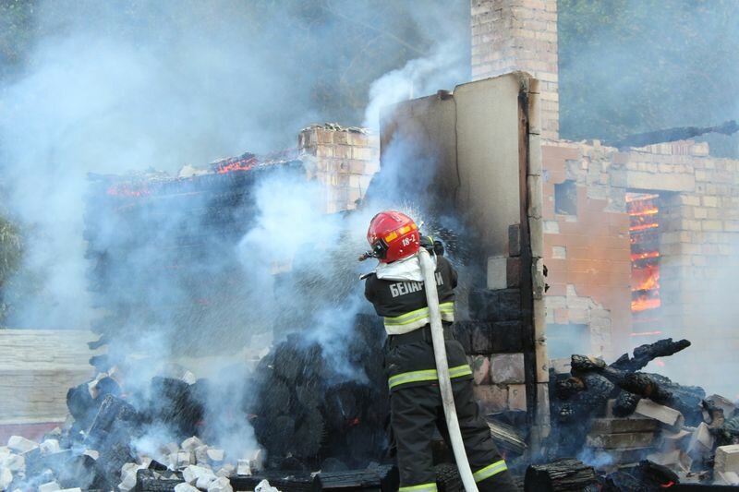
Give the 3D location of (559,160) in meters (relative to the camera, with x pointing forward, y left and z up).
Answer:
(16.16, -3.32, 1.50)

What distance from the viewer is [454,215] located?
8117mm

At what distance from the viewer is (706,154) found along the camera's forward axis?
1806cm

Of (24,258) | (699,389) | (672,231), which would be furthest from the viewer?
(672,231)

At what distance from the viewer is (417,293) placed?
231 inches

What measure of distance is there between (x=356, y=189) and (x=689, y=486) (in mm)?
7915

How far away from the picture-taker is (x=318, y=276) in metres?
8.88

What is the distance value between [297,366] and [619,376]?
112 inches

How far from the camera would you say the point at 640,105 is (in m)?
23.7

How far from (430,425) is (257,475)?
1919 millimetres

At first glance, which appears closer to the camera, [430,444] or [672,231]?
[430,444]

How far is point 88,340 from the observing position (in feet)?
36.9

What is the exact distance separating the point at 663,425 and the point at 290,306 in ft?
12.0

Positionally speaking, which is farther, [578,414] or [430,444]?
[578,414]

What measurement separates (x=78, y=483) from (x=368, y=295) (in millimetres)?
2947

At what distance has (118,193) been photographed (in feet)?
44.2

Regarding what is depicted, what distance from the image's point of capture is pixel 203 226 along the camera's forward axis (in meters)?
13.1

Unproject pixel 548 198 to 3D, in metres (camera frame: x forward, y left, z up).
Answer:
(15.98, -3.09, 0.83)

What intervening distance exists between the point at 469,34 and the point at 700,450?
18896 millimetres

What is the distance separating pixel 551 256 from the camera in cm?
1603

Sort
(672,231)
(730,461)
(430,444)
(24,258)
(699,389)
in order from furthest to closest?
(672,231), (24,258), (699,389), (730,461), (430,444)

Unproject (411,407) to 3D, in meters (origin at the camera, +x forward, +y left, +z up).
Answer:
(5.70, -0.26, -1.00)

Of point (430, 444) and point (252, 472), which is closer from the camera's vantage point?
point (430, 444)
